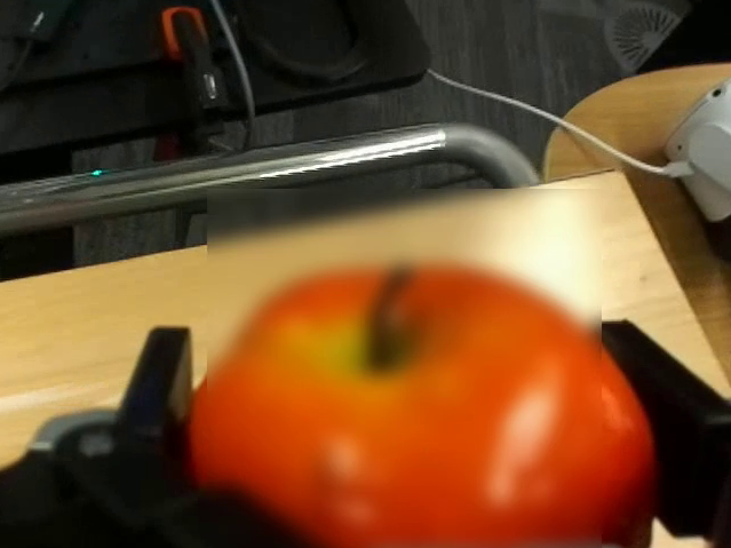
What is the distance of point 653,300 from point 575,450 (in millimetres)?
332

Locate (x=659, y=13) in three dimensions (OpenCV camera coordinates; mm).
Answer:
(626, -561, 1957)

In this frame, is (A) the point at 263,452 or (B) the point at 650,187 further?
(B) the point at 650,187

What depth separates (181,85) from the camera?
607mm

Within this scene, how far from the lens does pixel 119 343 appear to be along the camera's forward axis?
370mm

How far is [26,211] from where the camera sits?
40.8cm

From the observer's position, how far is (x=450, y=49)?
174.6cm

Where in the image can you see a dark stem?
[390,318]

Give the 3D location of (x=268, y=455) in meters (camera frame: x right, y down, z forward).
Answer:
(-0.015, 0.028, 0.127)

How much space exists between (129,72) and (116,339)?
0.296 metres

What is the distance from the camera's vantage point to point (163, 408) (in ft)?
0.408

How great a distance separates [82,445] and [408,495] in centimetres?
4.7

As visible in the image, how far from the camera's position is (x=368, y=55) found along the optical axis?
0.669 metres

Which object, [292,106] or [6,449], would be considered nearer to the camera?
[6,449]

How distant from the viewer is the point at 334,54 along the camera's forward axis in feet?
2.180

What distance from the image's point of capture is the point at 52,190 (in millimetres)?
415

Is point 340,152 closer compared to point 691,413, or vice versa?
point 691,413

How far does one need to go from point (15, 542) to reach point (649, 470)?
0.095 m
